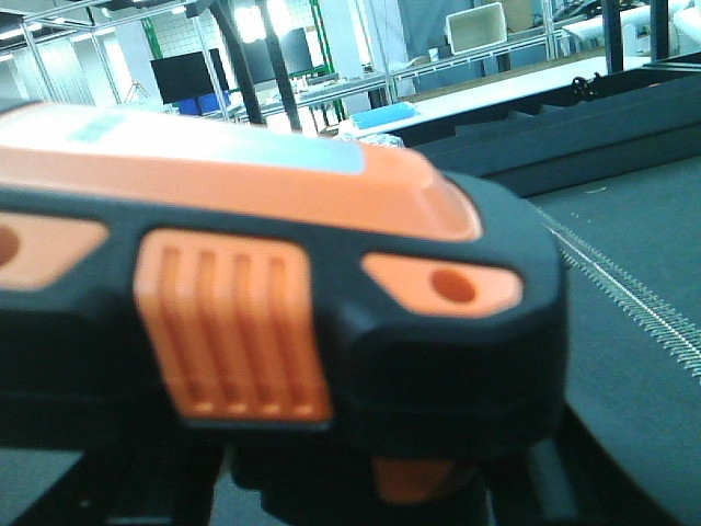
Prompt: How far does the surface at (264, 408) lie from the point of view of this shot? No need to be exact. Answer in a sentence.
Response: The camera is 7 centimetres from the surface at (264, 408).

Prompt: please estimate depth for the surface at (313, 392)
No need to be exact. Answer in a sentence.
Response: I'd say 6 centimetres.

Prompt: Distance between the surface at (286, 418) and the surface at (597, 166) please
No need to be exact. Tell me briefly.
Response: ~69 centimetres

